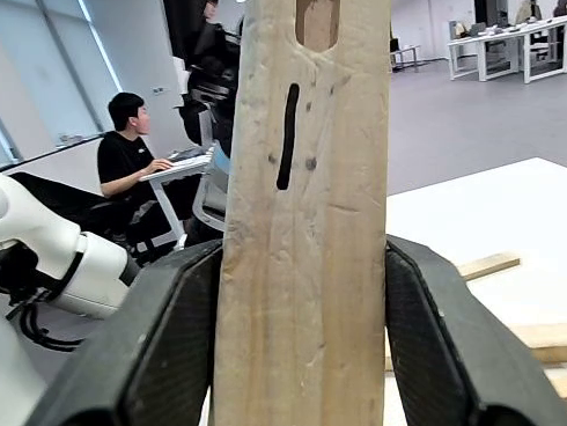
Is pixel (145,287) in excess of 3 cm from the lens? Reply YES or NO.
YES
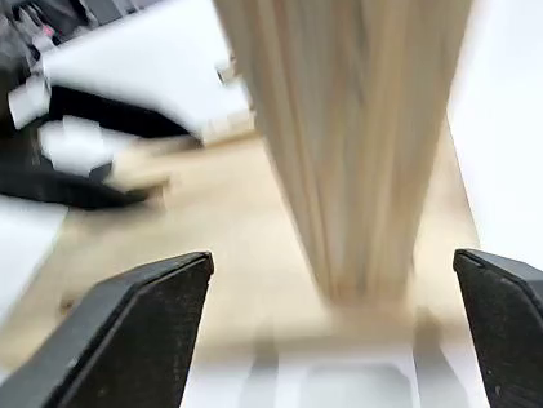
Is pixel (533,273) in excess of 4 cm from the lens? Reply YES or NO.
YES
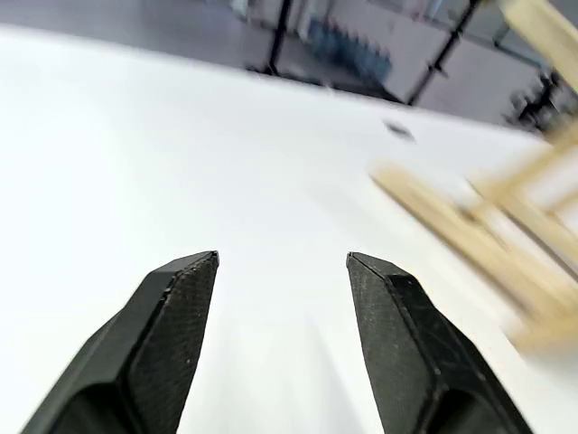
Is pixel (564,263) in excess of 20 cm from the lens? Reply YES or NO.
YES
